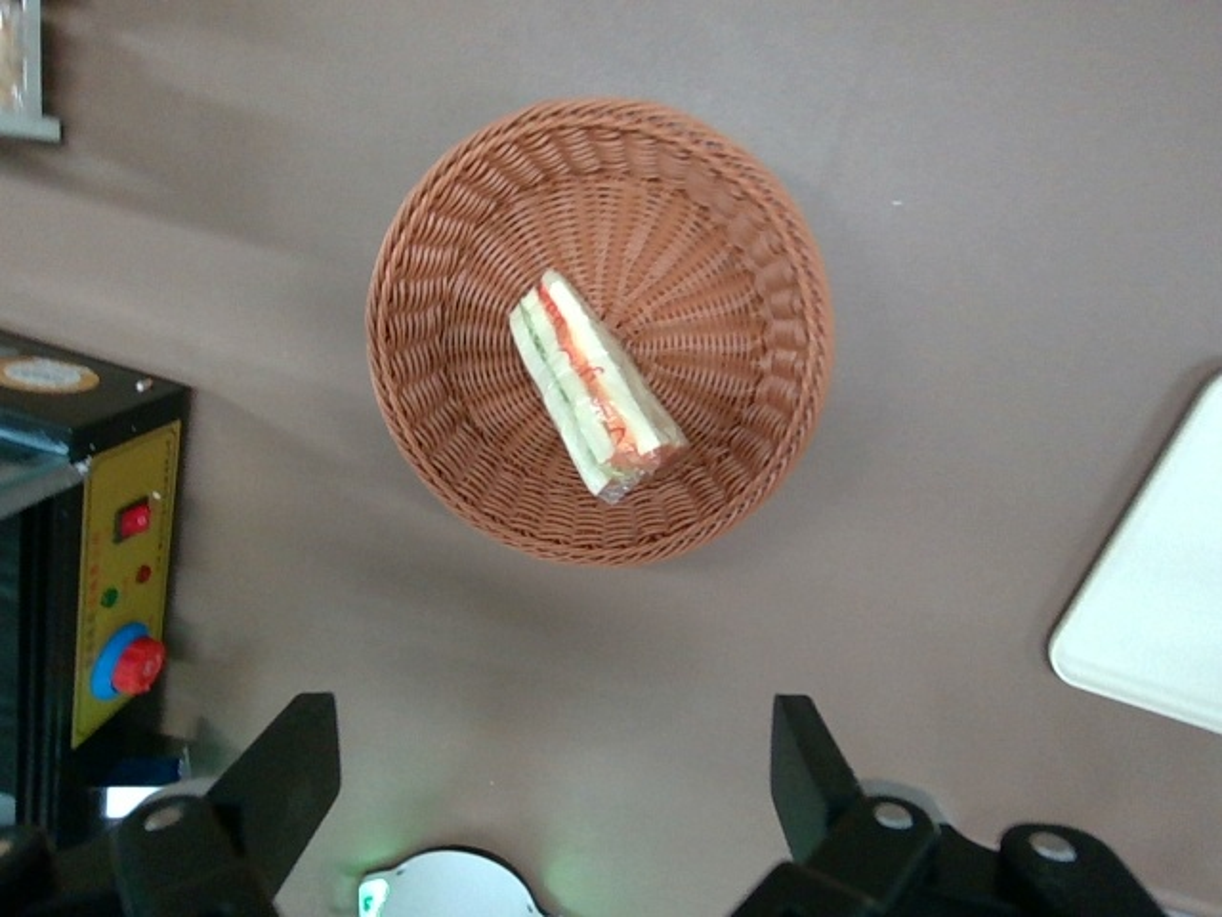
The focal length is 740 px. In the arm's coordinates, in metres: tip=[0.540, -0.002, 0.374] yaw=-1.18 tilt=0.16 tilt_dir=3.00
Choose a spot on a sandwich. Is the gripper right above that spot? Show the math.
Sandwich: at (594, 383)
Where the gripper would land: (630, 418)
Error right in the image ≈ -0.023 m
Error up in the image ≈ 0.016 m
Image right, in the arm's axes = (cos(yaw), sin(yaw)) = (cos(-1.18), sin(-1.18)) = (0.381, -0.925)
Image up, in the arm's axes = (-sin(yaw), cos(yaw)) = (0.925, 0.381)
Move = error right × image right + error up × image up = -0.023 × (0.381, -0.925) + 0.016 × (0.925, 0.381) = (0.006, 0.027) m
New position = tip + move = (0.540, -0.002) + (0.006, 0.027) = (0.546, 0.025) m
Length of the move = √(0.006² + 0.027²) = 0.028 m
Lined up (within 0.02 m)? 0.028 ≥ 0.02, so no
